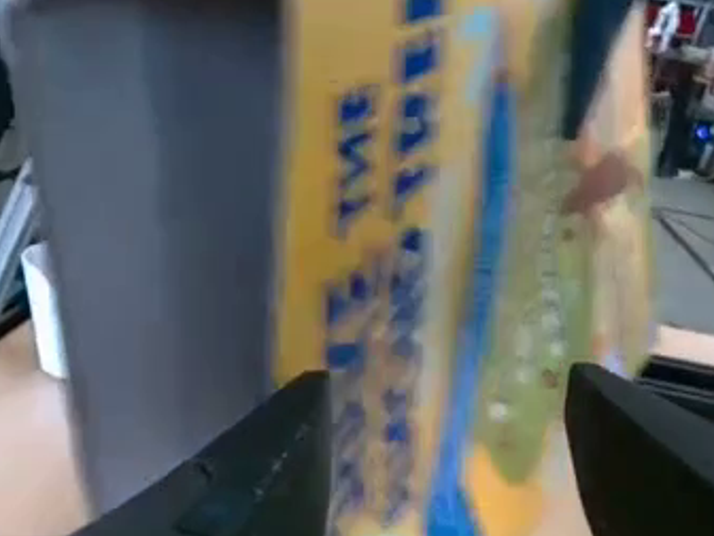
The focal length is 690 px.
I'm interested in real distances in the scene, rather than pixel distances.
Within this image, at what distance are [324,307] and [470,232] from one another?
0.193 feet

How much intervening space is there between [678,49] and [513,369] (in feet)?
17.88

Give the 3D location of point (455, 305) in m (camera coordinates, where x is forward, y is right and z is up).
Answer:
(0.160, 0.023, -0.009)

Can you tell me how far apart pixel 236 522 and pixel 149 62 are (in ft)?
0.24

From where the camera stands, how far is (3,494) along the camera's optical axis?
1.178 feet

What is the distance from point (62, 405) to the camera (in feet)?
1.44

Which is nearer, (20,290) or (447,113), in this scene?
(447,113)

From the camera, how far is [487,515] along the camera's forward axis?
0.21 meters

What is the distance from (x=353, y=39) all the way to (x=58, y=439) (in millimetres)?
380

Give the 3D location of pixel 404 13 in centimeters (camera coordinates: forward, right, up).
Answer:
(11.0, 0.8, 4.0)

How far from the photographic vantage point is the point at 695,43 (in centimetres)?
489.8

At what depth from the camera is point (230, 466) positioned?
0.07 m

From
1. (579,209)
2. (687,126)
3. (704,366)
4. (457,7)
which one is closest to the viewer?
(457,7)

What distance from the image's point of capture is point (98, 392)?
0.407 feet

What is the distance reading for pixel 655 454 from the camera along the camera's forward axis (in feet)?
0.24

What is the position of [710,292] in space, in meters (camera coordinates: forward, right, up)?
(3.272, 1.707, -0.118)

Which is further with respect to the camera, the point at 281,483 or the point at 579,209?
the point at 579,209

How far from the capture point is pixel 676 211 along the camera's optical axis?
4638mm

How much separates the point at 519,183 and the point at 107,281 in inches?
4.49

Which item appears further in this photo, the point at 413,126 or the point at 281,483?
the point at 413,126

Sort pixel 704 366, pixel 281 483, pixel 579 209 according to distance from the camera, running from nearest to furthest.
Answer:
pixel 281 483 → pixel 579 209 → pixel 704 366

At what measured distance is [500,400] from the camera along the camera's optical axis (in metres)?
0.21

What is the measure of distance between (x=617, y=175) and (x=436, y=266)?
17.0 centimetres
